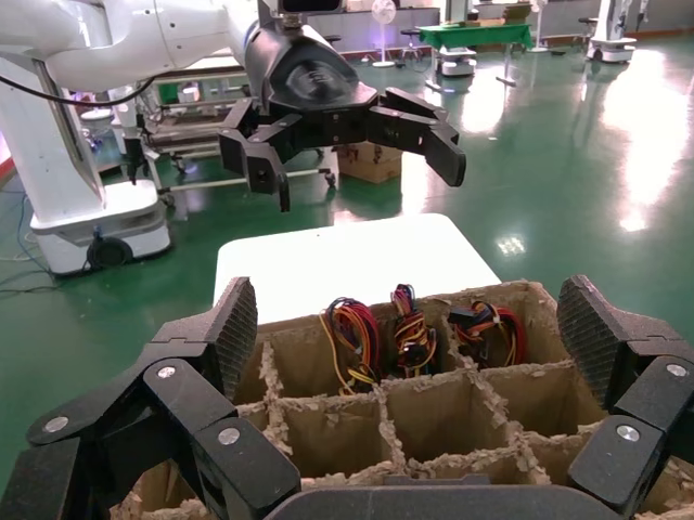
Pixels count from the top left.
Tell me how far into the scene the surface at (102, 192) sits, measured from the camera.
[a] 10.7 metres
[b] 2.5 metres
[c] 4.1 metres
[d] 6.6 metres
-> [b] 2.5 metres
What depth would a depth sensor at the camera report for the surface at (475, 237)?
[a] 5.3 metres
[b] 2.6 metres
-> [b] 2.6 metres
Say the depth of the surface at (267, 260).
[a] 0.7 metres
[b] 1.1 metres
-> [b] 1.1 metres
